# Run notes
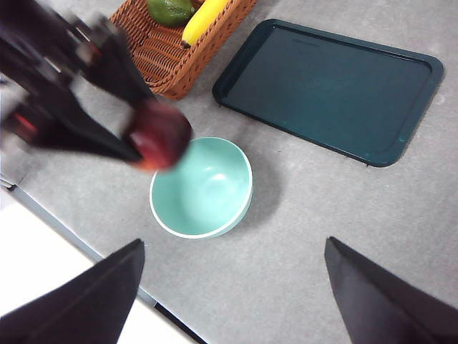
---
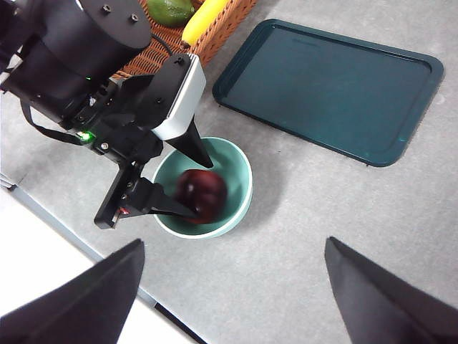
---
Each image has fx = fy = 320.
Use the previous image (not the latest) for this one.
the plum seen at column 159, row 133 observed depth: 9.3 inches
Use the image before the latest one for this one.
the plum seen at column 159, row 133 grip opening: 1.7 inches
